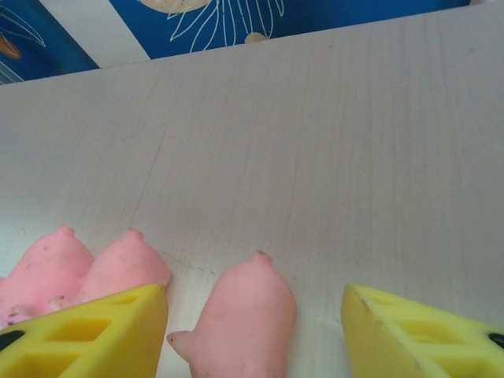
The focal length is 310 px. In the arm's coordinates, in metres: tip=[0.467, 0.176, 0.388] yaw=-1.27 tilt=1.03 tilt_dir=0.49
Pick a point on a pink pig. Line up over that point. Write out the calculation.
Pink pig: at (244, 324)
Where the gripper would land: (254, 299)
Error right in the picture ≈ -0.002 m
Error up in the picture ≈ -0.008 m
Picture right, in the arm's axes = (cos(yaw), sin(yaw)) = (cos(-1.27), sin(-1.27)) = (0.296, -0.955)
Picture up, in the arm's axes = (-sin(yaw), cos(yaw)) = (0.955, 0.296)
Move = error right × picture right + error up × picture up = -0.002 × (0.296, -0.955) + (-0.008) × (0.955, 0.296) = (-0.008, 0.000) m
Target = tip + move = (0.467, 0.176) + (-0.008, 0.000) = (0.459, 0.176) m
Distance to move = √((-0.008)² + 0.000²) = 0.008 m
Already lined up (within 0.02 m)? 0.008 < 0.02, so yes
